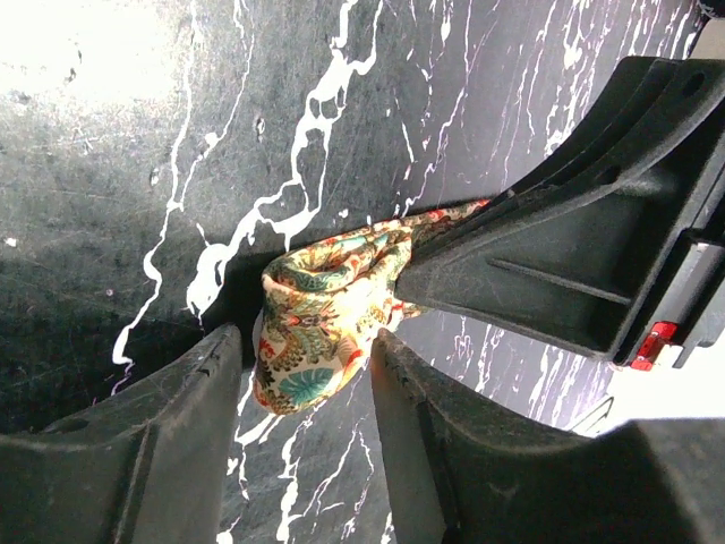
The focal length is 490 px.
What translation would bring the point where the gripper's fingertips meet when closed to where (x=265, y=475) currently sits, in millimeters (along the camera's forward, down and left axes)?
(32, 57, 18)

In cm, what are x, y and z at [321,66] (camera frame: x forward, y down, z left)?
(14.5, -6.1, 1.3)

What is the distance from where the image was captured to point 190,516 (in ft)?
0.276

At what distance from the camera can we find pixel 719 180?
0.157 m

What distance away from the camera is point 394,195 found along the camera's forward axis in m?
0.194

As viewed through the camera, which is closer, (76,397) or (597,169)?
(76,397)

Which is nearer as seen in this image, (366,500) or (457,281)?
(457,281)

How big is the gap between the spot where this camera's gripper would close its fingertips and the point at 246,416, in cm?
4.0

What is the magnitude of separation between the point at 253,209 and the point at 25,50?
67 mm

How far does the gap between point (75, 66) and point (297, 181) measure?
70 millimetres

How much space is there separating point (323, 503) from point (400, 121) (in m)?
0.167

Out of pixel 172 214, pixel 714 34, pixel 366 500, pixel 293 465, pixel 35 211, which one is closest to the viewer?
pixel 35 211

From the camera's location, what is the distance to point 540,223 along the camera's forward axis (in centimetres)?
17.4

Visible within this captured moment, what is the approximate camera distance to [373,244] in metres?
0.170

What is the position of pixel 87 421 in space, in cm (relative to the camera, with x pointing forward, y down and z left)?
(7.1, 2.3, 4.2)

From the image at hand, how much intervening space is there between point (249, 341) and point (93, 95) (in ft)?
0.276

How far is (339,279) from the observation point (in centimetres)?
13.9

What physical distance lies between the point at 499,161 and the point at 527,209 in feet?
0.293

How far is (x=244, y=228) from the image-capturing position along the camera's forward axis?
5.49 inches

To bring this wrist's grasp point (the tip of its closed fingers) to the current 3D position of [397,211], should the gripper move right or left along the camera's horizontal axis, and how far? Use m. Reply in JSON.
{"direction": "right", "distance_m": 0.032}

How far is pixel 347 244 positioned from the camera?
0.535 ft

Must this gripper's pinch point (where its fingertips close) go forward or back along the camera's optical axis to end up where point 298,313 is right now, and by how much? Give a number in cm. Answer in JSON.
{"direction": "back", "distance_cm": 1.8}

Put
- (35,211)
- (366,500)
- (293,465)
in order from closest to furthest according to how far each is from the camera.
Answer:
(35,211)
(293,465)
(366,500)

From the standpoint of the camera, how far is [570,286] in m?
0.178

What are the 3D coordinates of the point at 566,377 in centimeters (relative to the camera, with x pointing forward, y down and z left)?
(53.2, 11.0, -21.1)

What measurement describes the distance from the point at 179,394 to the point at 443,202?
164 mm

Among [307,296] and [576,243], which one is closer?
[307,296]
